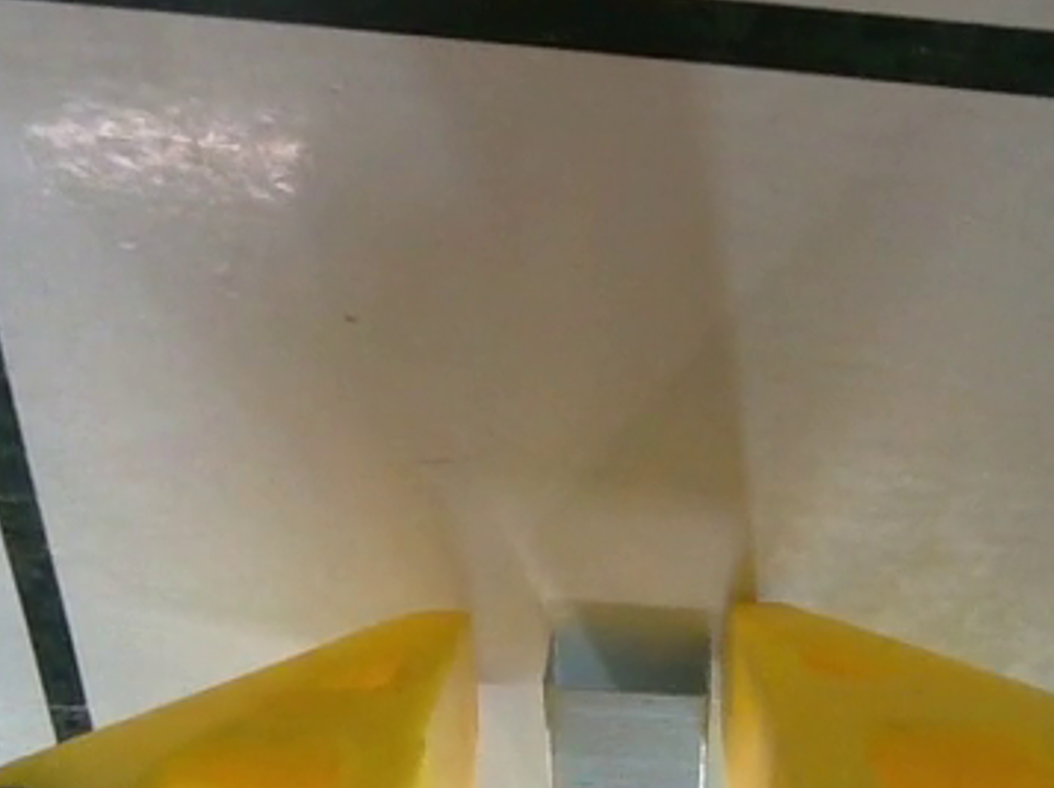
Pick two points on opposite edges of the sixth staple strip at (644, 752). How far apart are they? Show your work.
Real span ≈ 1.2 cm
Edge pixels: (549, 747), (702, 756)
Span in pixels = sqrt((702 - 549)^2 + (756 - 747)^2) = 153 px
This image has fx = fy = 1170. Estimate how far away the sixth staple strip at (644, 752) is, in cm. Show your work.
Depth = focal length * real span / span in pixels = 1170 * 1.2 / 153 = 9.2 cm
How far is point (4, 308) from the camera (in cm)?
8.3
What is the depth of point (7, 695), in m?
0.106
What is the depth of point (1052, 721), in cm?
6.9
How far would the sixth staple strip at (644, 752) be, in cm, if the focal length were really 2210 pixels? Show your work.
Depth = focal length * real span / span in pixels = 2210 * 1.2 / 153 = 17.3 cm
